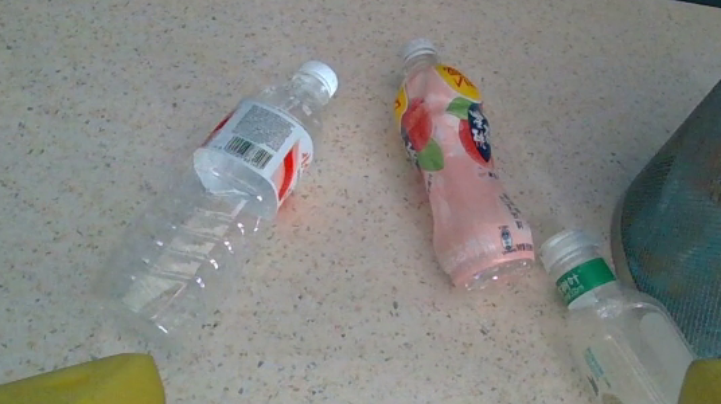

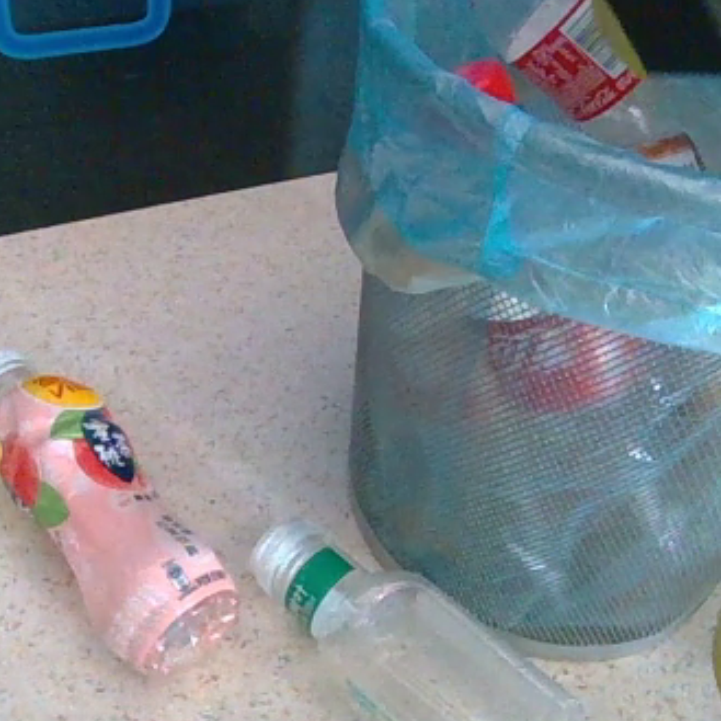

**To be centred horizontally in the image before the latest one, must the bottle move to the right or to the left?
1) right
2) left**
2)

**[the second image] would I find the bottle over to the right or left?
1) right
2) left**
2)

